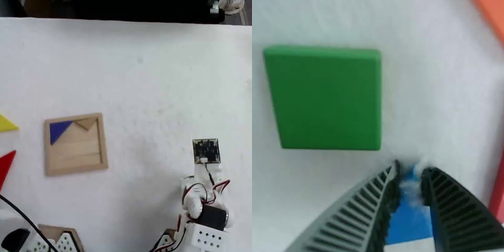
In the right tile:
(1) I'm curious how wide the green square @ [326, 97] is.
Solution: 3.8 cm.
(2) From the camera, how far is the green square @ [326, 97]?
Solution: 9.8 cm.
